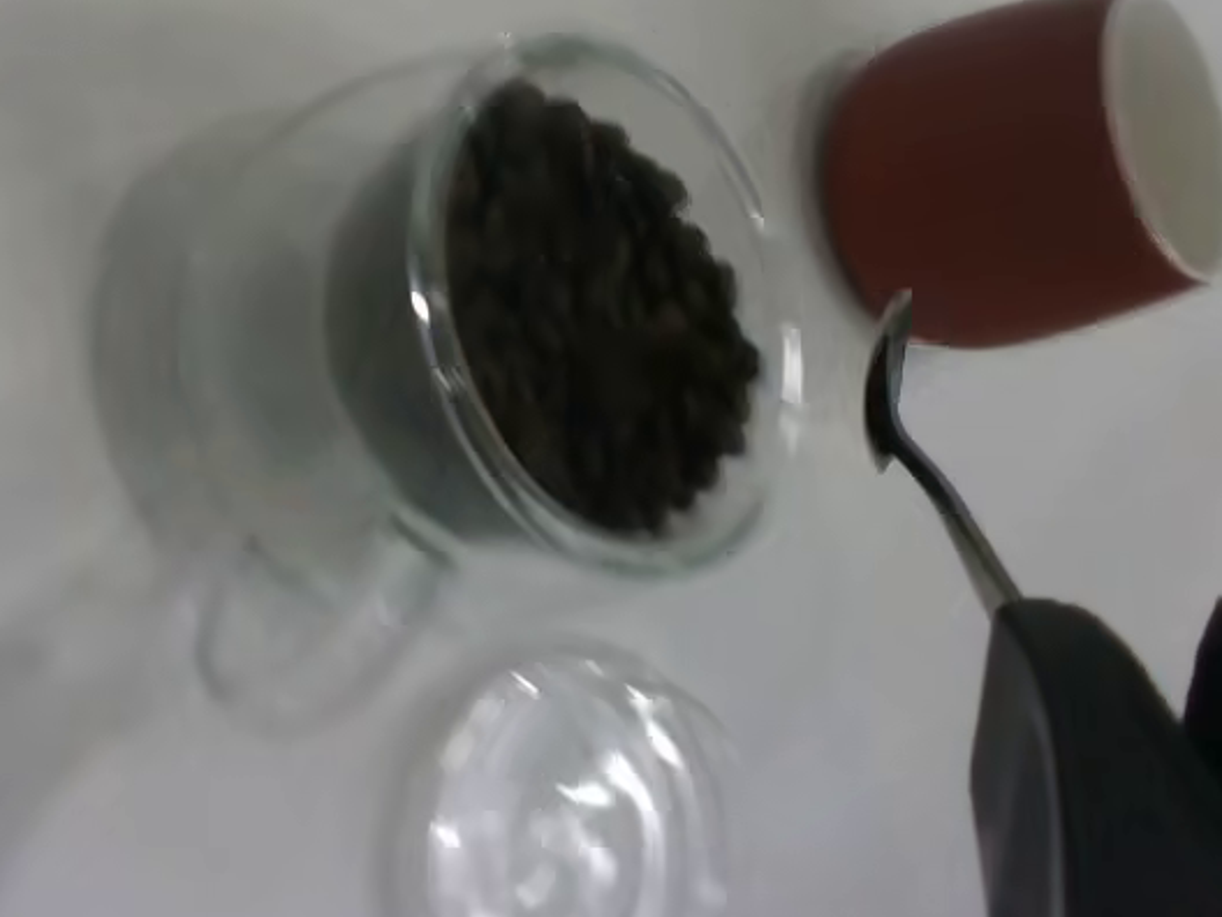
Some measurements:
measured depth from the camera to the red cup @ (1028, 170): 13.9in.
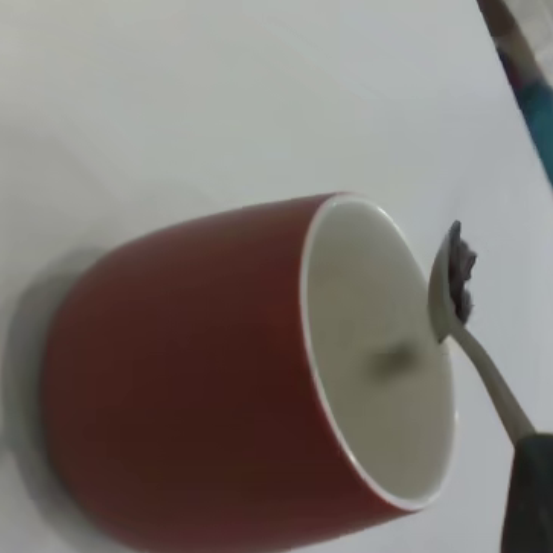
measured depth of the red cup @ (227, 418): 8.1in.
